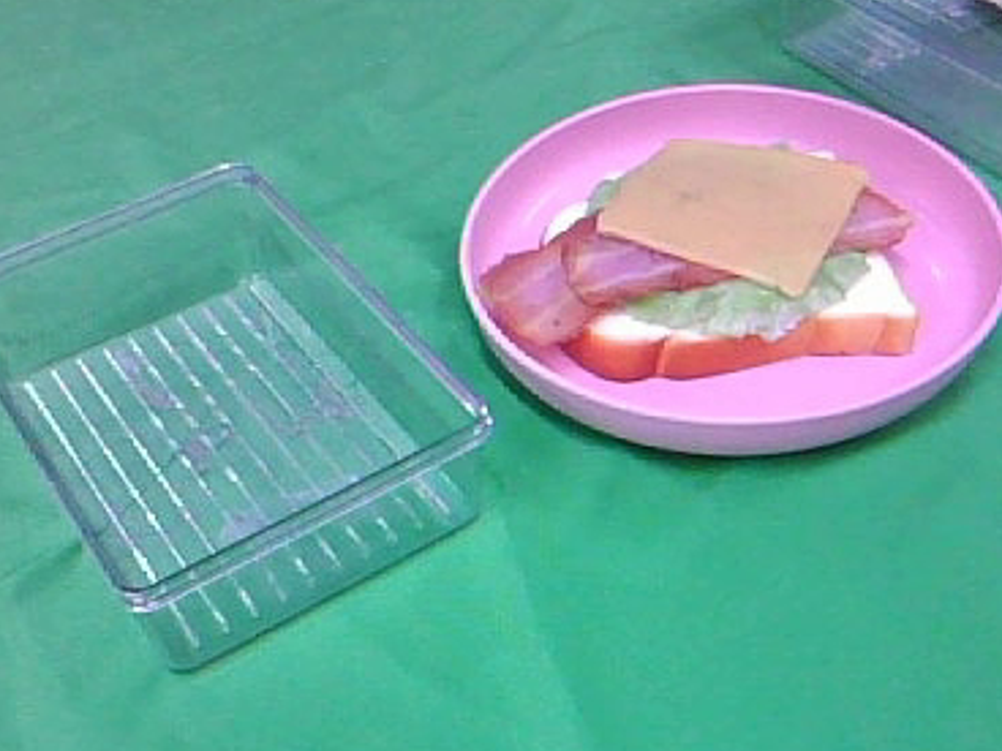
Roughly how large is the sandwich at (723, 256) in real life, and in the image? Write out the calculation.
Real size ≈ 15.7 cm
Edges: (490, 270), (895, 246)
Apparent size = √((895 − 490)² + (270 − 246)²) = 406 px
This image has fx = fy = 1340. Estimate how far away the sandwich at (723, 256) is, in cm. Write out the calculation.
Depth = focal length × real size / apparent size = 1340 × 15.7 / 406 = 51.8 cm
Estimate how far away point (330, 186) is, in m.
0.62
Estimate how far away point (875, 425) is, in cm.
48.0
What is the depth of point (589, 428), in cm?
50.4
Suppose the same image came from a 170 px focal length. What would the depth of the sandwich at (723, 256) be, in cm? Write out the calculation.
Depth = focal length × real size / apparent size = 170 × 15.7 / 406 = 6.6 cm
